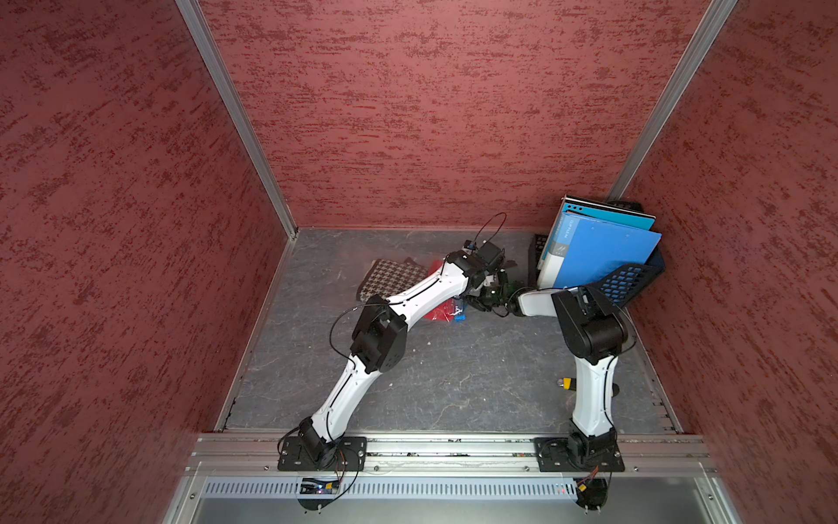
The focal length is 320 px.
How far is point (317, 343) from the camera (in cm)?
93.6
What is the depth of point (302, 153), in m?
1.012
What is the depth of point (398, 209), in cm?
117.9
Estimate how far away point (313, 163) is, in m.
1.037
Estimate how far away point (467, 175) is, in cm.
105.4
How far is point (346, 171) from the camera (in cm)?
106.0
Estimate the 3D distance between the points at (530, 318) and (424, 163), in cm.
60.0
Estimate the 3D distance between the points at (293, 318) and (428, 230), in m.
0.575
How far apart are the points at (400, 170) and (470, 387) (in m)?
0.706
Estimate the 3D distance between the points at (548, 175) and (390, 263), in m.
0.611
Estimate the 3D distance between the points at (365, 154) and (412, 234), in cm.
35.0
